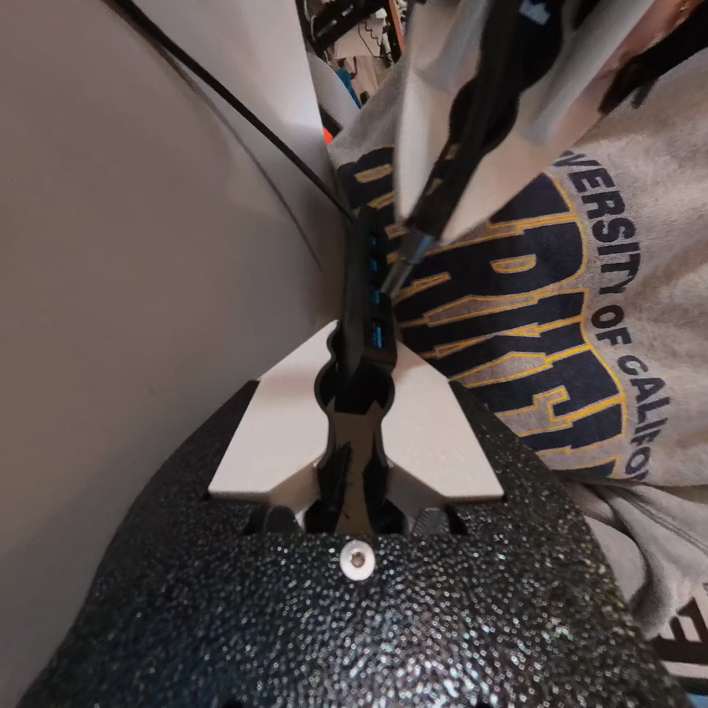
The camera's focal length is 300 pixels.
**How far does the plug @ <398, 274> lie from the point of view of this shot? [cm] No need to be exact.**
9 cm.

**I want to know how far the desk @ <134, 268> is from the camera. [cm] No need to be exact.**
9 cm.

**please estimate depth for the black hub @ <362, 291>
[cm] No need to be exact.**
10 cm.

